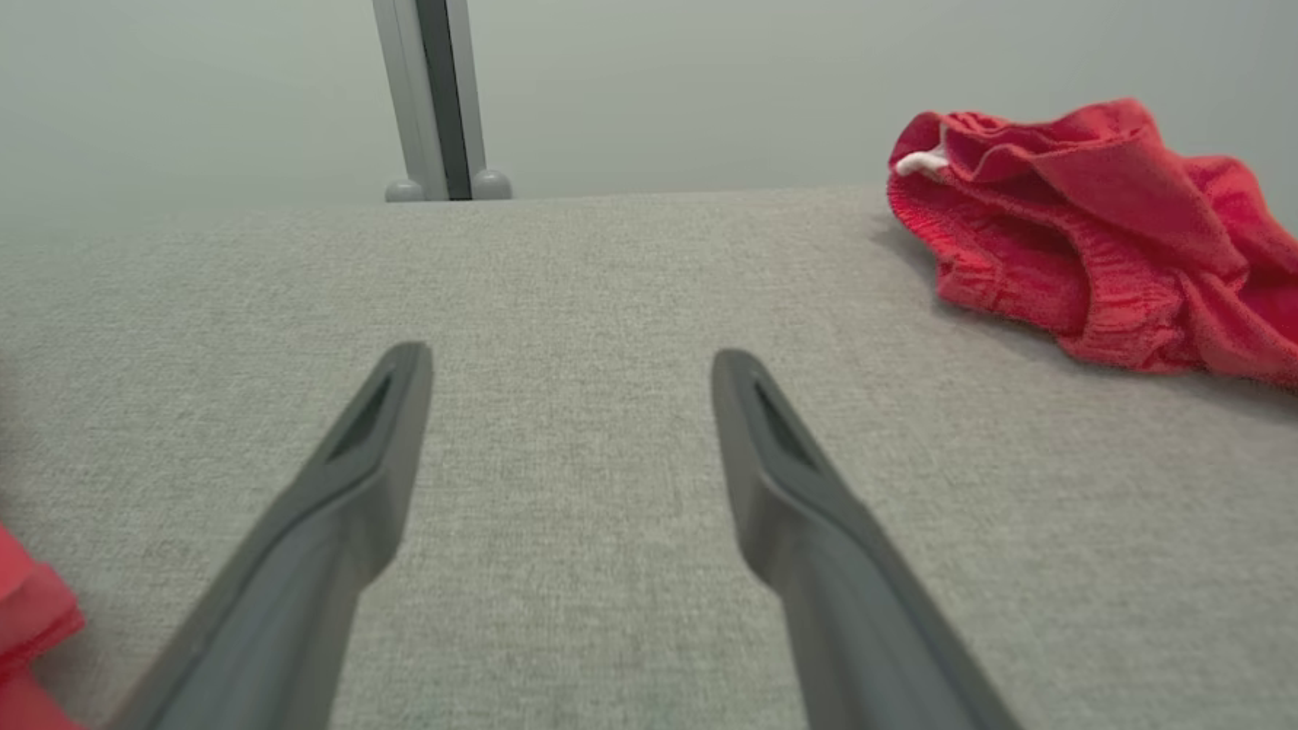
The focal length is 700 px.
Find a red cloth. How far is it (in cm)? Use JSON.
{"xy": [1151, 235], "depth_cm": 20.3}
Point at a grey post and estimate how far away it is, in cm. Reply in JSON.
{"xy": [423, 0], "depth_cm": 61.9}
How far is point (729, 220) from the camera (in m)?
0.335
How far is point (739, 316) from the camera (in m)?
0.256
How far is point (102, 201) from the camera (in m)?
0.694
